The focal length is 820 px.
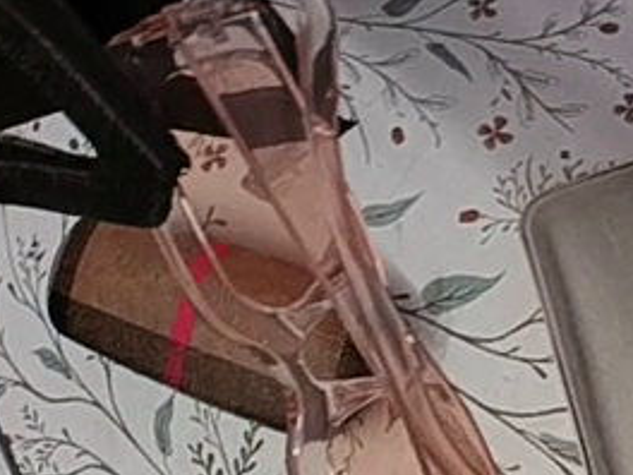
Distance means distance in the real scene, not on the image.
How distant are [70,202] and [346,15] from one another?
25.2 cm

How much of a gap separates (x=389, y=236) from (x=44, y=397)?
18.5 cm

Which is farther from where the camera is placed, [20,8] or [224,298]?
[224,298]

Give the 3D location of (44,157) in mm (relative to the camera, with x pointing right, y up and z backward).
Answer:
(-51, 14, -147)

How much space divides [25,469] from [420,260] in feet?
0.701

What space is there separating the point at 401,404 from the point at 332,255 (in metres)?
0.032

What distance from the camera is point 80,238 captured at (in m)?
0.344

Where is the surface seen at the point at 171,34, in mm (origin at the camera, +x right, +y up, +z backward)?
(-28, 37, -148)

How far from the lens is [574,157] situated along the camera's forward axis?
0.986 ft

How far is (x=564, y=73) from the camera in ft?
1.026

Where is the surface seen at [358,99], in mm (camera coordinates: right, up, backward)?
(18, 60, -352)

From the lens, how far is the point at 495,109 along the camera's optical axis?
0.321 meters

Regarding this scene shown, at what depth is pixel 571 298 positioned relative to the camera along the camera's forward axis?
28.3 centimetres

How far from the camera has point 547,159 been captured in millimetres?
305

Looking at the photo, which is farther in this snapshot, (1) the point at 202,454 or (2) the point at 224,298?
(1) the point at 202,454

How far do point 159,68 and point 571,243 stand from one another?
0.624ft

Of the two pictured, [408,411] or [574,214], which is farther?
[574,214]

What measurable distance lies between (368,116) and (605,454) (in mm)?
171

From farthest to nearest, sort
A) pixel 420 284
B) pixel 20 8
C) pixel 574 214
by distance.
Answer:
1. pixel 420 284
2. pixel 574 214
3. pixel 20 8

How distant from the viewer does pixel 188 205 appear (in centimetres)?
14.7

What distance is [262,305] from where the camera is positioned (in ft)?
0.503

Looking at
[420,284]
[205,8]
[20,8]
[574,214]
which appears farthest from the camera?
[420,284]

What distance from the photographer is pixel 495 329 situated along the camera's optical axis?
0.293 m
